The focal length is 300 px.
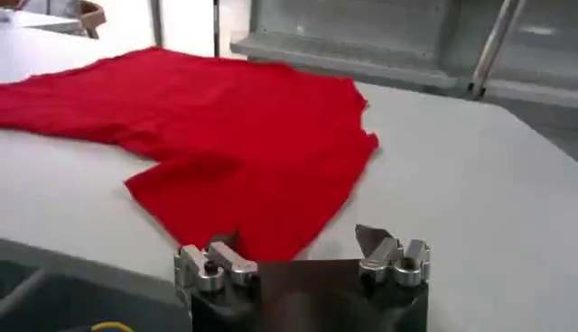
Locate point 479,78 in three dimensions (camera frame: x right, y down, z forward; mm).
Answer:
(639, -321, 1015)

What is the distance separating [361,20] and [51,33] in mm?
1203

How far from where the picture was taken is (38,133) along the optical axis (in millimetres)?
333

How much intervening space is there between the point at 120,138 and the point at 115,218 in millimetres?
131

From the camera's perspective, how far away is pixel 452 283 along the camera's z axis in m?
0.217

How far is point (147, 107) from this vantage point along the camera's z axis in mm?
413

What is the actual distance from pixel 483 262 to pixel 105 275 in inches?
11.24

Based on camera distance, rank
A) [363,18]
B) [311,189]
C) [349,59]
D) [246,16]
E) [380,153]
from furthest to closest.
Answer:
[246,16]
[363,18]
[349,59]
[380,153]
[311,189]

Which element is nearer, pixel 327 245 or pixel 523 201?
pixel 327 245

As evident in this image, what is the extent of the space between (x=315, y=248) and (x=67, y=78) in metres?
0.510

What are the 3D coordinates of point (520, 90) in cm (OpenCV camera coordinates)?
(86.4, -30.7, 112.0)

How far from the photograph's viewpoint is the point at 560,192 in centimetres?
35.4

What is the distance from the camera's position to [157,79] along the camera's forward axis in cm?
52.4

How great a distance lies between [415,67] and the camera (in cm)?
122.9

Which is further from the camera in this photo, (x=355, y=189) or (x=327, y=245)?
(x=355, y=189)

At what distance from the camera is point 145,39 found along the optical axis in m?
1.913

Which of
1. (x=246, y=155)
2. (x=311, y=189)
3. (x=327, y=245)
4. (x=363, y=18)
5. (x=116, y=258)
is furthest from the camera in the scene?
(x=363, y=18)

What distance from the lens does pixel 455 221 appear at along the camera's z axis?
0.282 m

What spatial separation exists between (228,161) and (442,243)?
214mm

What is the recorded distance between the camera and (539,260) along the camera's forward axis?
249mm

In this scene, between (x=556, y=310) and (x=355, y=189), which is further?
(x=355, y=189)

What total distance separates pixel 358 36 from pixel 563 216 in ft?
4.389

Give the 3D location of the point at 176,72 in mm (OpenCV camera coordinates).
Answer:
(-224, -191, 575)
